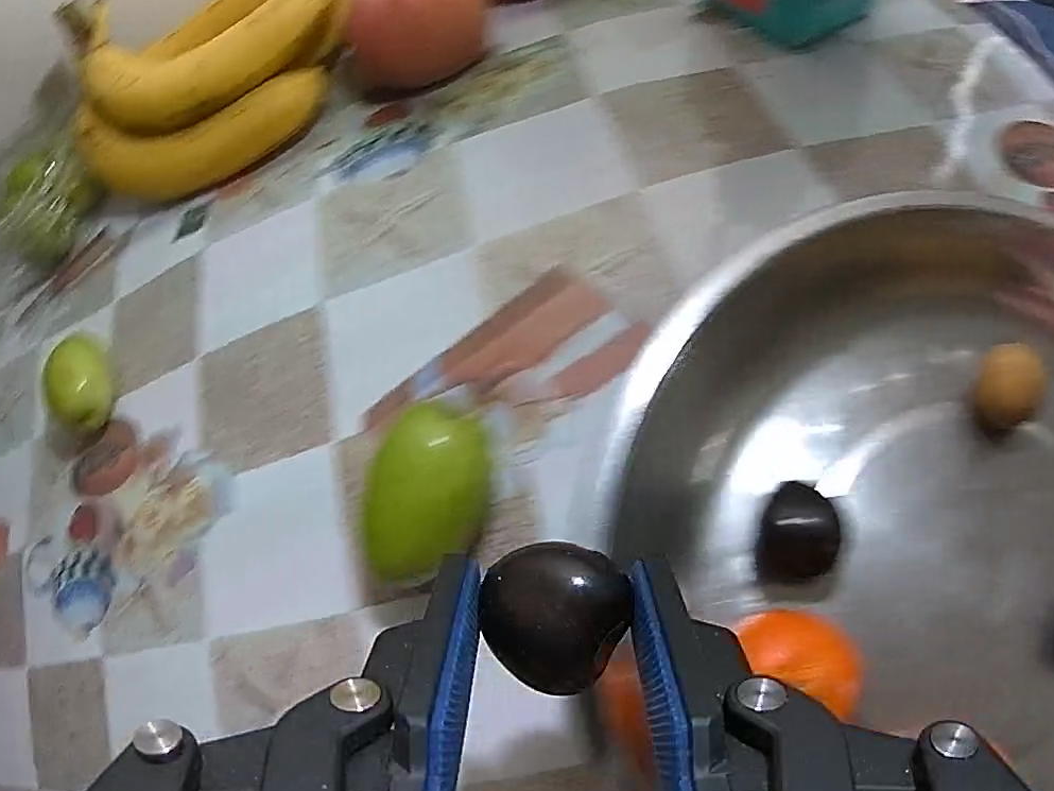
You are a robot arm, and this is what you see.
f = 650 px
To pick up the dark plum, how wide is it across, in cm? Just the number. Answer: 2.8
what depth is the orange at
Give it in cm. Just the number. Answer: 13.7
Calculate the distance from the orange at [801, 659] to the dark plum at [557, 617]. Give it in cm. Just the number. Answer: 6.8
